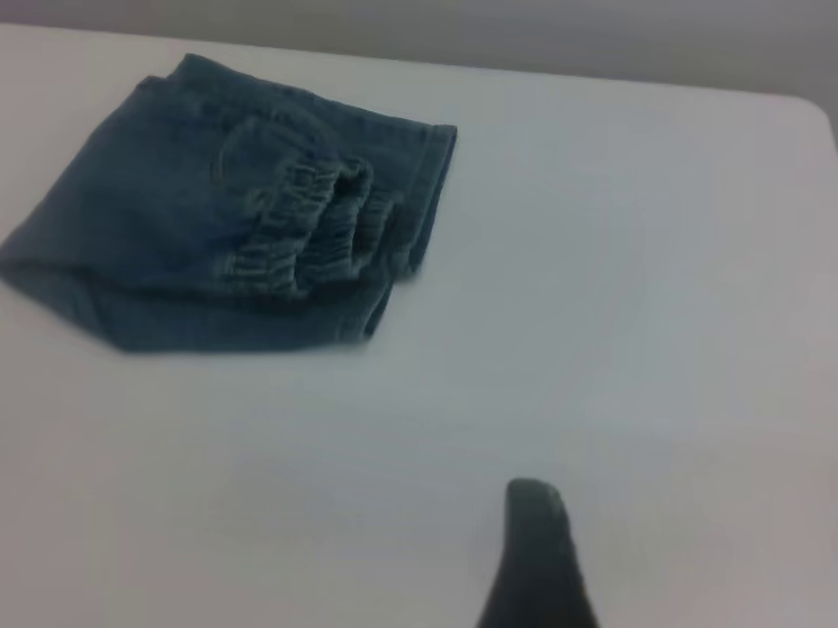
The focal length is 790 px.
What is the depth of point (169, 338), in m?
0.54
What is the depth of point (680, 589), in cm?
44.5
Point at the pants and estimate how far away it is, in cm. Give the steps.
Position in the image: (172, 195)
Edge pixels: (60, 175), (415, 273)
Size in the image = √((415 − 60)² + (273 − 175)²) = 368 px
True size ≈ 27.1 cm
Distance = focal length × true size ÷ size in the image = 790 × 27.1 ÷ 368 = 58.2 cm
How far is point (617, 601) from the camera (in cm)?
44.0
